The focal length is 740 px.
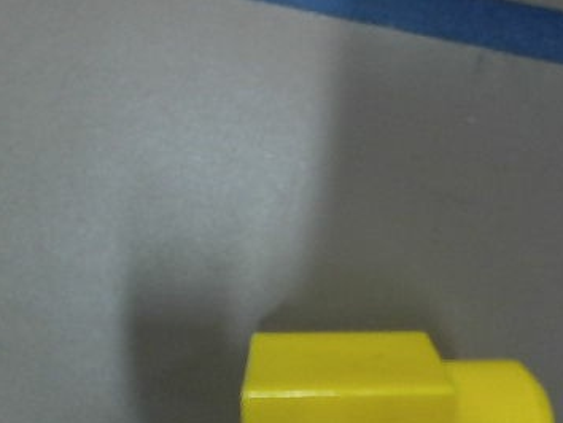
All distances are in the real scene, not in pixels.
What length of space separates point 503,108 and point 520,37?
0.049 feet

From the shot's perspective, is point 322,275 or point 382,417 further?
point 322,275

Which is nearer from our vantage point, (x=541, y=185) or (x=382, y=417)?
(x=382, y=417)

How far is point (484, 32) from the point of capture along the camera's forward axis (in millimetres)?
150

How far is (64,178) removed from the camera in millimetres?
162

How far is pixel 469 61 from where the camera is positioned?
0.500ft

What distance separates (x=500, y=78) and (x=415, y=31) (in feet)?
0.067

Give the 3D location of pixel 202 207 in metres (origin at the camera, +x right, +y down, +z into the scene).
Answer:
(-0.017, -0.001, 0.162)

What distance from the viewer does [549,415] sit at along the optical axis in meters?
0.139

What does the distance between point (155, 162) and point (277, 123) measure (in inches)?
1.07

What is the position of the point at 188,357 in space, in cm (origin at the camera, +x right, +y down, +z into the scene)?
(-2.1, 3.3, 17.0)

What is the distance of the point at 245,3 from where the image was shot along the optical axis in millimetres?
152

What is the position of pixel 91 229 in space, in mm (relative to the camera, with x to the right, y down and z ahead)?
(-40, 4, 164)

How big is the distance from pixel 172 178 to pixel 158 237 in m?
0.013

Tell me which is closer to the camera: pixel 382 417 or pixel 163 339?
pixel 382 417

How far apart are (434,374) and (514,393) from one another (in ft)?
0.069

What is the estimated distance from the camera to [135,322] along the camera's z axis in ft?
0.553

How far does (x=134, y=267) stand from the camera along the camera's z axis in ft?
0.543

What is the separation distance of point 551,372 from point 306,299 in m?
0.060

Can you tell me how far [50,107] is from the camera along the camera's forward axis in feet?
0.519

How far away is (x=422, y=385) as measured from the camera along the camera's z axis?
126 millimetres
